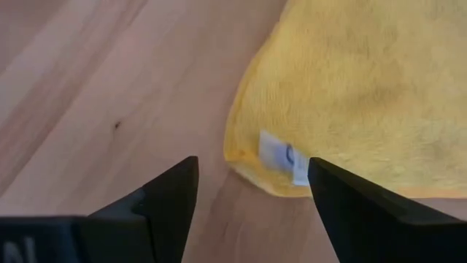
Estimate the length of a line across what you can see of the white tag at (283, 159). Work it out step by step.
Physical size: about 1.4 cm
Endpoints: (277, 169), (293, 147)
Size in the image = sqrt((293 - 277)^2 + (169 - 147)^2) = 27 px
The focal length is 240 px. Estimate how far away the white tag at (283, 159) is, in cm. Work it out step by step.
Depth = focal length * physical size / size in the image = 240 * 1.4 / 27 = 12.4 cm
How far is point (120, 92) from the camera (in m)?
0.132
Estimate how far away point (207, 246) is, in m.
0.110
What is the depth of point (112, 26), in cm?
14.5
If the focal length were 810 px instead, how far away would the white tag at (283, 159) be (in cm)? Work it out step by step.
Depth = focal length * physical size / size in the image = 810 * 1.4 / 27 = 42.0 cm
